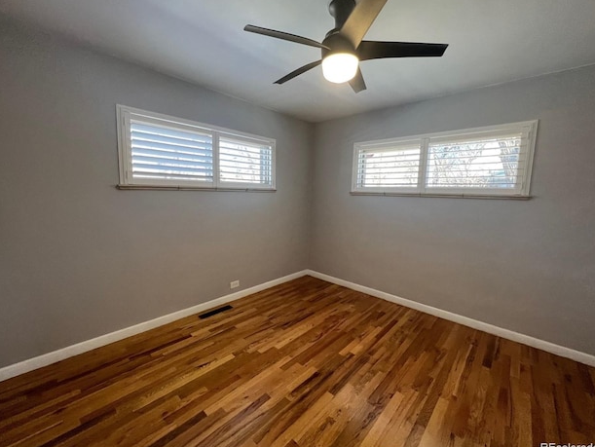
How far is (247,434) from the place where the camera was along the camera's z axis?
4.64 feet

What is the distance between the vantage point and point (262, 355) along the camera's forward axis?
210cm

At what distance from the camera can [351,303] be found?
317cm

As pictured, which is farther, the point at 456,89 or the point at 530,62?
the point at 456,89

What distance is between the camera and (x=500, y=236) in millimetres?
2491

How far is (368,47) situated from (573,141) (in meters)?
2.09

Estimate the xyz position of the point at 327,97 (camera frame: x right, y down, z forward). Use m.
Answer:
(0.35, -1.47, 2.84)

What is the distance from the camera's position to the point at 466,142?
2.64 metres

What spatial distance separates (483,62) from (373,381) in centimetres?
273

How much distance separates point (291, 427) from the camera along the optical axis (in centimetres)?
147

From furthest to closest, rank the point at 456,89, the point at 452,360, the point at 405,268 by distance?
the point at 405,268 → the point at 456,89 → the point at 452,360

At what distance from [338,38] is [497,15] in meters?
1.05

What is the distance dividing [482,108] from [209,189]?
3.00 meters

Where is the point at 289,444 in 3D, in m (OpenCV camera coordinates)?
(-0.05, 1.24, 1.37)

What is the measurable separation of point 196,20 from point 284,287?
3.12 m

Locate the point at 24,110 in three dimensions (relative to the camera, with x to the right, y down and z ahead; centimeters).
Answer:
(-196, -81, 169)

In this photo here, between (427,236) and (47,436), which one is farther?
(427,236)

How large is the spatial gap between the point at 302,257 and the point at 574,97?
3.44 metres

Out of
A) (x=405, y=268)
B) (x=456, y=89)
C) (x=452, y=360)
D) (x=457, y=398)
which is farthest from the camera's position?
(x=405, y=268)

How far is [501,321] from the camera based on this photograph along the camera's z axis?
8.32 ft

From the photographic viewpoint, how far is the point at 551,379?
6.45 feet

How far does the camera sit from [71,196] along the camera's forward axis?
6.25 feet
